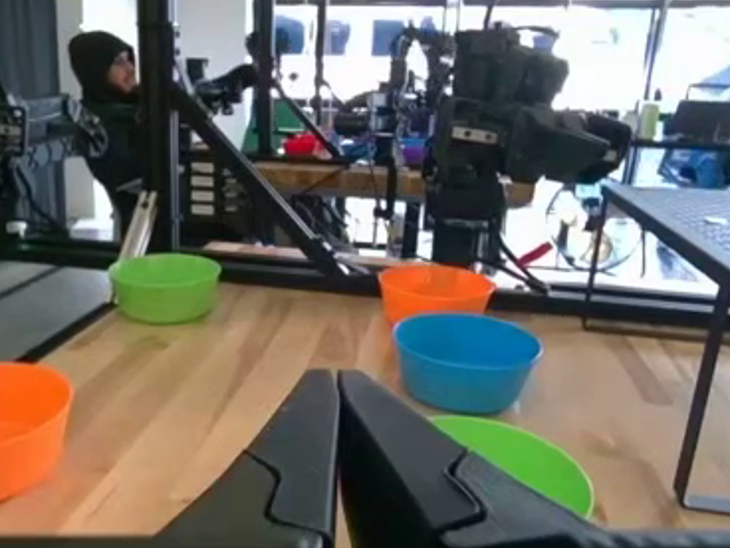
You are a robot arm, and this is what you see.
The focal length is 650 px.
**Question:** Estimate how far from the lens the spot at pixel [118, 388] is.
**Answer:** 50.7 cm

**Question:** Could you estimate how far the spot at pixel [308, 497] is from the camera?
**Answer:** 6.4 cm

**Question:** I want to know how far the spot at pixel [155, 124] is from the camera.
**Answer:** 74.3 cm

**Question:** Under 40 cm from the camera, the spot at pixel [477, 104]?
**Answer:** no

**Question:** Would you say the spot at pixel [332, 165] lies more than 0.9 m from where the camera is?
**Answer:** yes

